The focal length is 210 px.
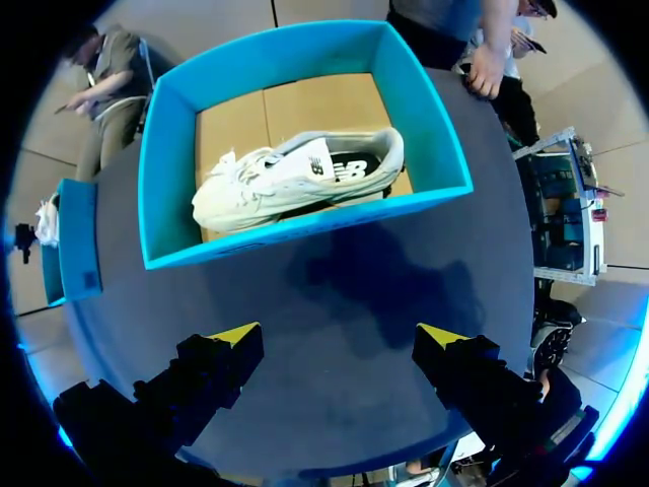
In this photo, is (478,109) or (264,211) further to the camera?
(478,109)

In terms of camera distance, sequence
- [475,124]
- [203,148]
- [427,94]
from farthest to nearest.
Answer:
[475,124] → [203,148] → [427,94]

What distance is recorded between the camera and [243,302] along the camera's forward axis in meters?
0.31

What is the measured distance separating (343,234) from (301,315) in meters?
0.14

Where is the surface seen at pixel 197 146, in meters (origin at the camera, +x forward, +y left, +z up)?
(0.293, 0.258, 0.188)

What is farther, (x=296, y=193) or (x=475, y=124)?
(x=475, y=124)

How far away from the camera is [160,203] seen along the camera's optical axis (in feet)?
0.66

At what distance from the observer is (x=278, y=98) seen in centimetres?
30.3

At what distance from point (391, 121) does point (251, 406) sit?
1.956 ft

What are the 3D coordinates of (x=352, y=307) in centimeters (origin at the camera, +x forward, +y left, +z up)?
(32.4, -2.1, -9.1)

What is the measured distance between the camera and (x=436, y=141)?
0.714ft

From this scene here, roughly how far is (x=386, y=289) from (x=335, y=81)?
1.265 ft

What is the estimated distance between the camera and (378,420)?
33.4cm

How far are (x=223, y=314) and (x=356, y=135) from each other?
33.4 cm

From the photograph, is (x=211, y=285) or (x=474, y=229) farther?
(x=474, y=229)

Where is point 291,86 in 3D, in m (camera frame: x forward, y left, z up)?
(0.303, 0.087, 0.300)

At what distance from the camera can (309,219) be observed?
0.18m

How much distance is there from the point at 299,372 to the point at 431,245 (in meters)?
0.31

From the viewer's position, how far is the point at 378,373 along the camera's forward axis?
0.33 metres

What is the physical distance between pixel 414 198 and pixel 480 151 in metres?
0.31

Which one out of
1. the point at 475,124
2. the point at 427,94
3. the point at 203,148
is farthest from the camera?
the point at 475,124

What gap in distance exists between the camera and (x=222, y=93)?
269 mm

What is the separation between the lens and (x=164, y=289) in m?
0.30
